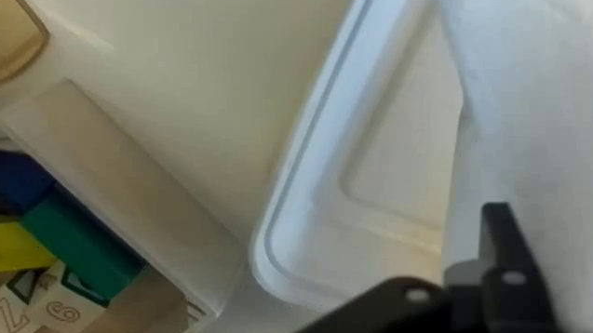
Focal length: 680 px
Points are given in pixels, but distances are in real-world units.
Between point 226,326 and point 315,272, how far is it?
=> 10.3 centimetres
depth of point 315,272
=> 33.0 centimetres
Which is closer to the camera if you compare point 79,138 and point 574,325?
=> point 574,325
